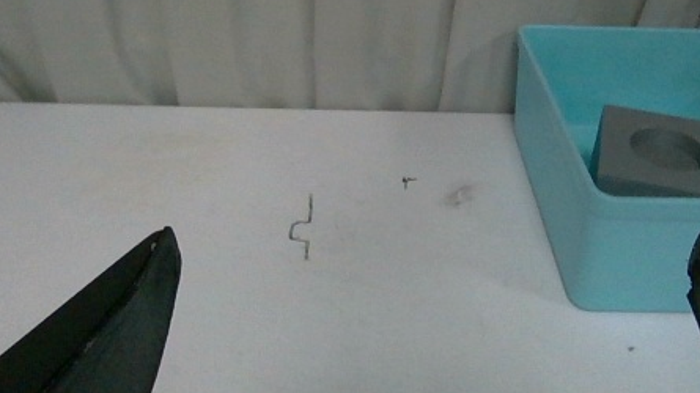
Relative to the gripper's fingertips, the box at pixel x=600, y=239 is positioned 131 mm to the right, 185 mm down and 204 mm forward.
